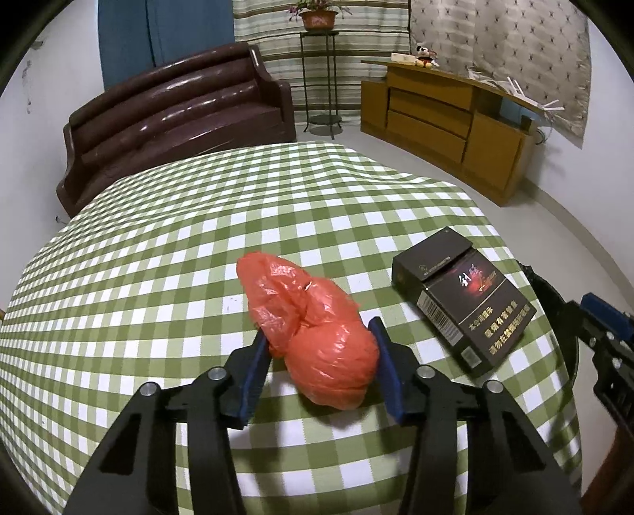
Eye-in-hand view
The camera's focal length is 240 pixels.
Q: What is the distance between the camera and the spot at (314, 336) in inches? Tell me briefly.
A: Estimated at 4.0 in.
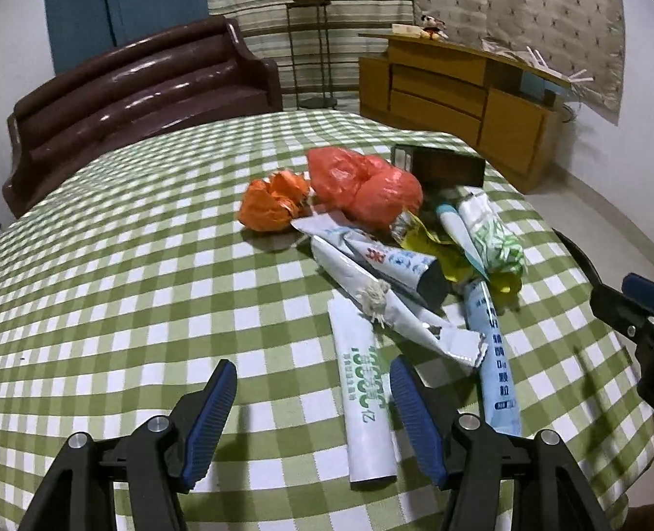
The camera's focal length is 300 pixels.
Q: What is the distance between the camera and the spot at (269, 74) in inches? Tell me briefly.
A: Estimated at 58.7 in.
